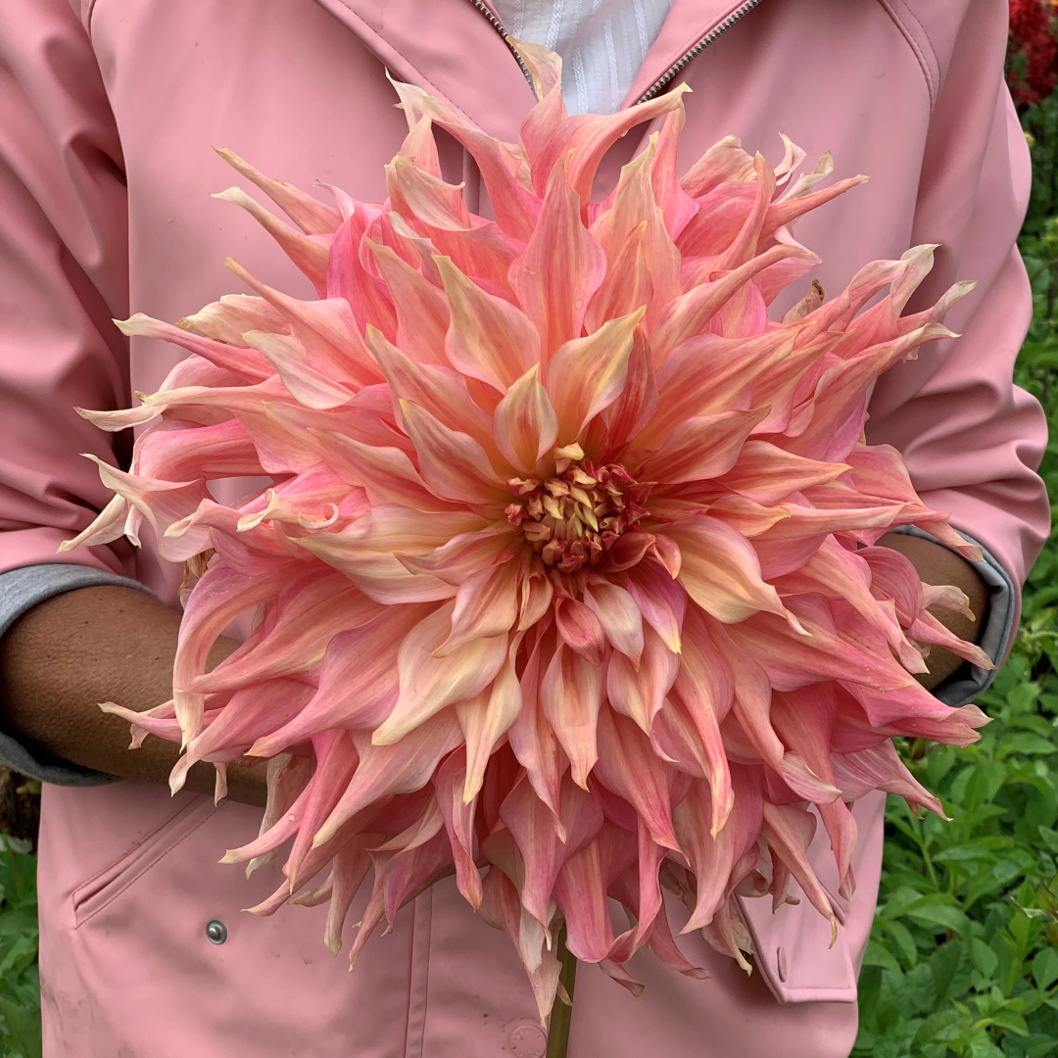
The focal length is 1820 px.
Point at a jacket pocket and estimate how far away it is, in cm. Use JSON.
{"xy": [139, 860], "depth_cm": 75.3}
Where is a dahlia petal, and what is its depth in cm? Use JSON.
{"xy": [558, 272], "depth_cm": 53.7}
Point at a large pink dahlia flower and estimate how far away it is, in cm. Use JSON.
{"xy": [544, 542], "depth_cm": 55.6}
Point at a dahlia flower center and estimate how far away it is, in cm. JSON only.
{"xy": [577, 509], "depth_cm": 55.0}
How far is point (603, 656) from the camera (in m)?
0.539
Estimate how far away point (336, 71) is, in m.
0.687
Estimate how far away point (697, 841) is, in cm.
55.2
